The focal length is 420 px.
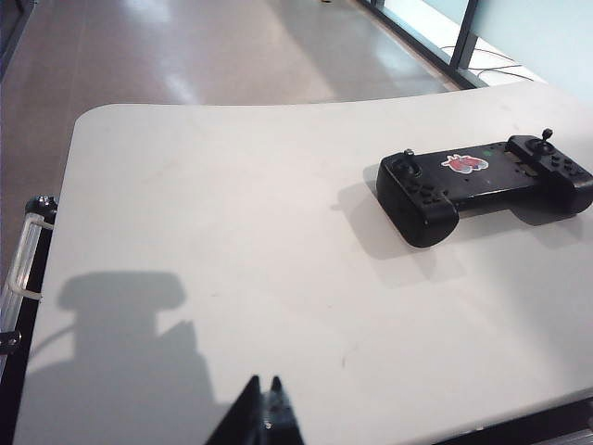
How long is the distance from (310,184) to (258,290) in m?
0.15

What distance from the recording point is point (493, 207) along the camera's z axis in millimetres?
453

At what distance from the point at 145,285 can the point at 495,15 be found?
2211mm

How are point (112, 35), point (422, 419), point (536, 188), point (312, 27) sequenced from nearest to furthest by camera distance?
point (422, 419) < point (536, 188) < point (112, 35) < point (312, 27)

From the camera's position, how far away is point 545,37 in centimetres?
176.0

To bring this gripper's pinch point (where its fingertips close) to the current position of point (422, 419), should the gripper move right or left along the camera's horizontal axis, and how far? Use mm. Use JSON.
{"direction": "right", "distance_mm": 89}

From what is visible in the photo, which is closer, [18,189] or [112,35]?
[18,189]

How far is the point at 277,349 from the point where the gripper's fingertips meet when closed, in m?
0.23

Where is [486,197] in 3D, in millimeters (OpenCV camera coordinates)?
(184, -27, 425)

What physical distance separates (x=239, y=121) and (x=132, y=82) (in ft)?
5.92

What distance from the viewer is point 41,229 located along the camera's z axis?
419 millimetres

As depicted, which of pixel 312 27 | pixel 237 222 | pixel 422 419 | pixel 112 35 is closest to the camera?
pixel 422 419

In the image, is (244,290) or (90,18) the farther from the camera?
(90,18)

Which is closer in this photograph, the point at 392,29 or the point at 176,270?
the point at 176,270

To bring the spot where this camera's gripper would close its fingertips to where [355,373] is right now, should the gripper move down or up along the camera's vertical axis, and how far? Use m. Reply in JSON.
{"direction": "down", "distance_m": 0.070}

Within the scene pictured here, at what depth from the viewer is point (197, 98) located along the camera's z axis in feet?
6.58

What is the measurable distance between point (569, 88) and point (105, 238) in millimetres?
1895

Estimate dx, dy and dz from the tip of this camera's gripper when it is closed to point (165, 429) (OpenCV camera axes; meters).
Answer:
(-0.078, 0.092, 0.171)

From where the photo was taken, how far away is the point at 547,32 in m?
1.75

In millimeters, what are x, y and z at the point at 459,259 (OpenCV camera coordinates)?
(144, 33, 394)

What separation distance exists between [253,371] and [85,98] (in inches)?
79.27

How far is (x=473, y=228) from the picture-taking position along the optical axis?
1.396ft

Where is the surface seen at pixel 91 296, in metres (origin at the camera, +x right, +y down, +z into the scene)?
(-0.168, 0.057, 0.333)

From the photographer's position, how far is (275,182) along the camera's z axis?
45.5cm

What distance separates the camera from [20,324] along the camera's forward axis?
0.34 metres

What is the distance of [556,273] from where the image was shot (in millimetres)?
390

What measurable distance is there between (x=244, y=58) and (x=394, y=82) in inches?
33.17
